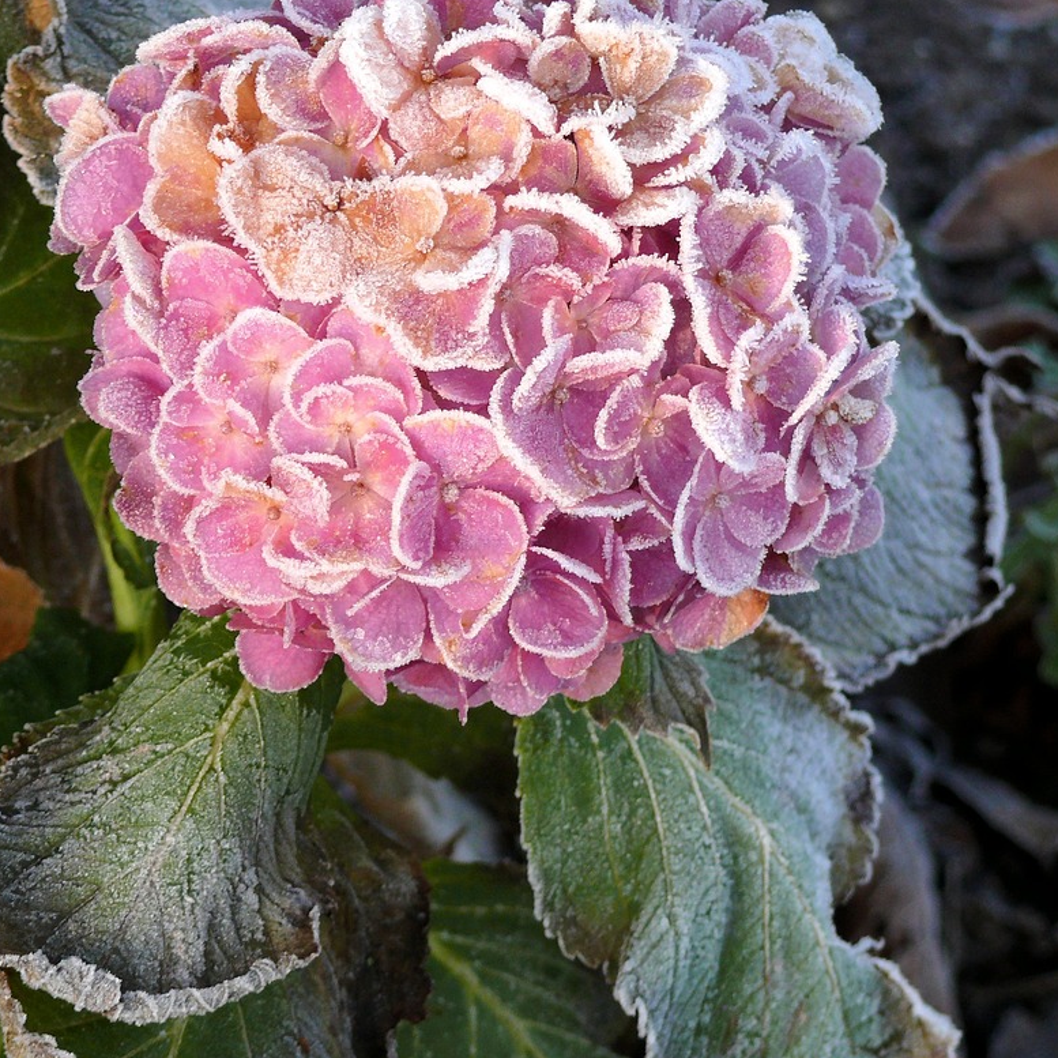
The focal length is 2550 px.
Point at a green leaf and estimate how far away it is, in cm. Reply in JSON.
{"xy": [158, 839], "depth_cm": 50.7}
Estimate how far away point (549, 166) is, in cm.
46.9
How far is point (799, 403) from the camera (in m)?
0.469
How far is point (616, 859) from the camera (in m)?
0.555
